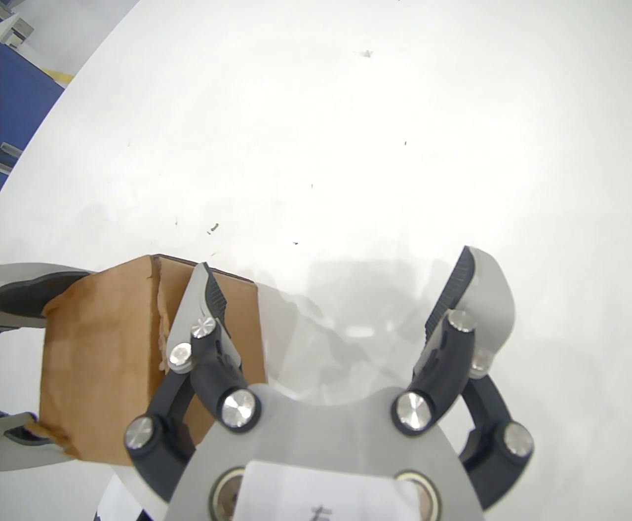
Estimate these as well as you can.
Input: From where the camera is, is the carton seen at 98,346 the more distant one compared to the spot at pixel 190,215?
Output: No
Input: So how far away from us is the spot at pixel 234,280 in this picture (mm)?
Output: 144
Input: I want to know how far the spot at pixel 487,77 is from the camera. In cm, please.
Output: 18.0
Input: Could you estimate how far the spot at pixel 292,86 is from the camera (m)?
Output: 0.224
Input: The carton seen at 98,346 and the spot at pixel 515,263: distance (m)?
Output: 0.222
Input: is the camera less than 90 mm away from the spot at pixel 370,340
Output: No
